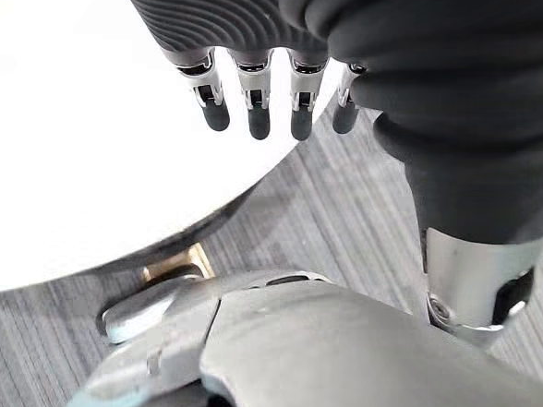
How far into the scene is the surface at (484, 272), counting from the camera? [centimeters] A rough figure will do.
Approximately 8 cm.

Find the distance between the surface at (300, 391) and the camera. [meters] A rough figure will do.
Approximately 0.10 m.

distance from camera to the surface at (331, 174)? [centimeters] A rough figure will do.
Approximately 73 cm.

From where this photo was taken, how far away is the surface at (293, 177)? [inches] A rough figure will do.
Approximately 28 in.

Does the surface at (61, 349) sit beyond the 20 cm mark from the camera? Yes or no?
Yes.

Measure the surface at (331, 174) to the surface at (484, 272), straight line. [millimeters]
Approximately 667 mm.

